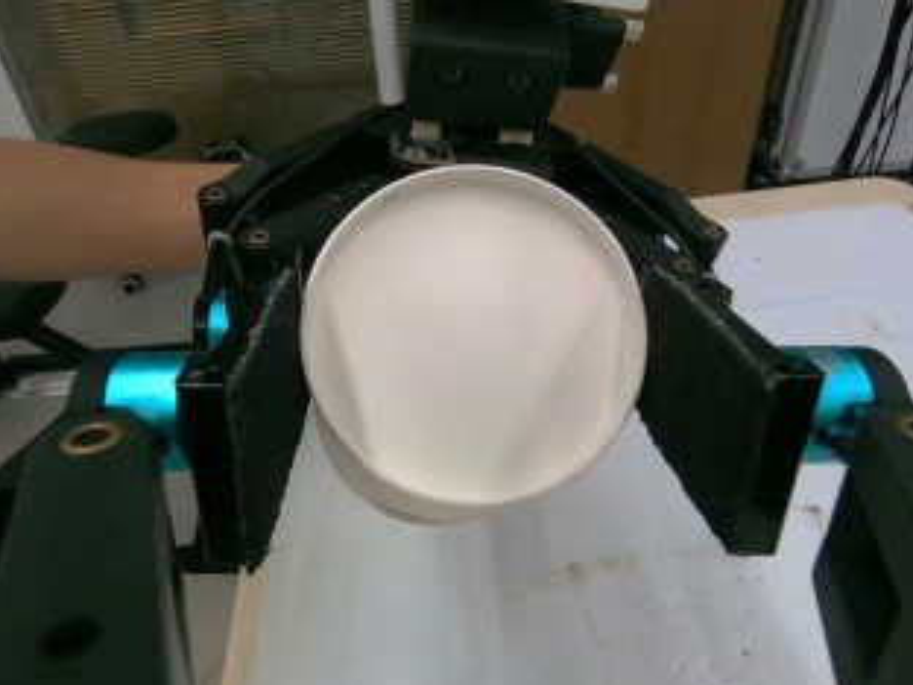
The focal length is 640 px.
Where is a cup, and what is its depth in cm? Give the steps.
Pixel: (475, 338)
Edge pixels: (308, 386), (639, 287)
Size in the image = √((639 − 308)² + (386 − 287)²) = 345 px
Actual size ≈ 5.4 cm
Distance from the camera = focal length × actual size ÷ size in the image = 640 × 5.4 ÷ 345 = 10.0 cm
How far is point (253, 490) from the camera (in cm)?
8.0
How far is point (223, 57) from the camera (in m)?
2.557
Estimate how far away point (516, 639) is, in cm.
26.1
